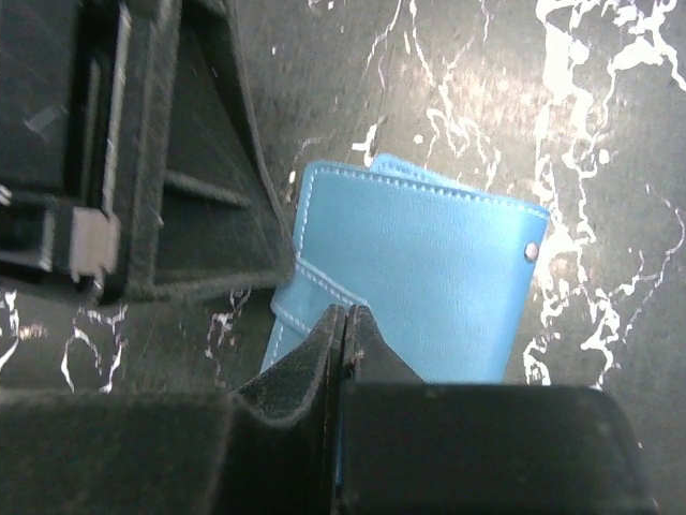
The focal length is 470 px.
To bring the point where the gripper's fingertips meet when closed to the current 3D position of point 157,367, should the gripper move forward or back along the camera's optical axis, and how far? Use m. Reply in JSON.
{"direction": "forward", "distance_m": 0.026}

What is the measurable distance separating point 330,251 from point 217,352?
2.30 inches

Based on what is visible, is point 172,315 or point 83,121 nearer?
point 83,121

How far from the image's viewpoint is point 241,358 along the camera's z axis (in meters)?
0.17

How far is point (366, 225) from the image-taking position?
0.15 meters

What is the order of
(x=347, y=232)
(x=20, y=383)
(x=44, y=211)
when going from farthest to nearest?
(x=20, y=383) → (x=347, y=232) → (x=44, y=211)

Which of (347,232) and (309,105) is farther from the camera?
(309,105)

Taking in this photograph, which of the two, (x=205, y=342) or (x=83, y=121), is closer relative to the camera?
(x=83, y=121)

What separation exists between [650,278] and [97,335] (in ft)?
0.68

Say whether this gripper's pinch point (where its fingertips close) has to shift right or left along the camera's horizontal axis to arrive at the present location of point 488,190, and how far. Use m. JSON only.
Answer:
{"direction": "right", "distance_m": 0.054}

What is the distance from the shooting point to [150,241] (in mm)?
83

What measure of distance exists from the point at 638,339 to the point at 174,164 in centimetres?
16.6

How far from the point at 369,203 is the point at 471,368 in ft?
0.21

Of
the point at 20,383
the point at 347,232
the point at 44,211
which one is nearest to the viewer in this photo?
the point at 44,211

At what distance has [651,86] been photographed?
175 millimetres

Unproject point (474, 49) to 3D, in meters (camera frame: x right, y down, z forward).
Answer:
(0.052, -0.082, 0.181)

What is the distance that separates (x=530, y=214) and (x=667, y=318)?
2.90 inches

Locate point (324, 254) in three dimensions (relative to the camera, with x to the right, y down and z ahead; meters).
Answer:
(-0.006, -0.001, 0.159)

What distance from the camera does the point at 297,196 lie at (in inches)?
7.04

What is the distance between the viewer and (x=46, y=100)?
2.64 inches

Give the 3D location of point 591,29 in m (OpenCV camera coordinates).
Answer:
(0.099, -0.091, 0.180)

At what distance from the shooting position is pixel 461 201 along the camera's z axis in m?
0.15

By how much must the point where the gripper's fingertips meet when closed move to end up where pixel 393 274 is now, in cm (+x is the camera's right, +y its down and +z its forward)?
(1.6, -1.4, 0.3)

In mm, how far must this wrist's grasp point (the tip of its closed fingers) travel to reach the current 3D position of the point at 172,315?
70

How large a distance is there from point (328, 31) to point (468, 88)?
60 mm

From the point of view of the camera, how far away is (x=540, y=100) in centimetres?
17.7

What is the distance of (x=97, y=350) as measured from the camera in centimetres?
17.7
